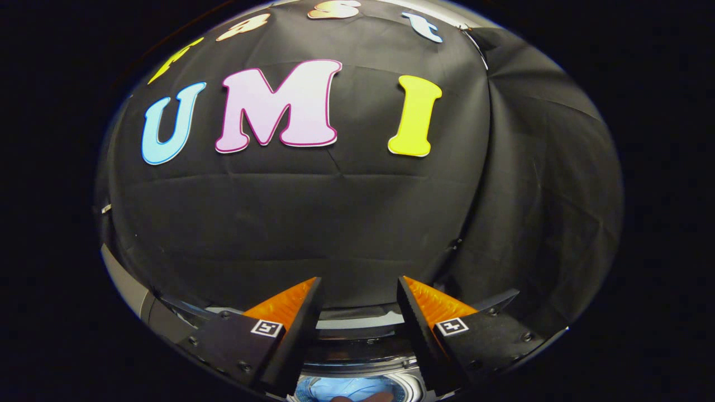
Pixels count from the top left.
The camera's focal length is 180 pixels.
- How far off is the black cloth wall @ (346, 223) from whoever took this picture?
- approx. 581 mm
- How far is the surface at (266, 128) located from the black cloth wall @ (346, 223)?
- approx. 411 mm
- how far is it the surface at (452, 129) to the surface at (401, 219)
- approx. 408 mm
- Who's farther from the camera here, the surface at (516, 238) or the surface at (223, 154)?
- the surface at (516, 238)
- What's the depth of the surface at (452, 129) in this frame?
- approx. 514 mm
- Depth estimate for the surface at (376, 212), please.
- approx. 588 mm
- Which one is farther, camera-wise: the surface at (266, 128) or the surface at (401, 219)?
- the surface at (401, 219)
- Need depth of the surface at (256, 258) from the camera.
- approx. 563 mm
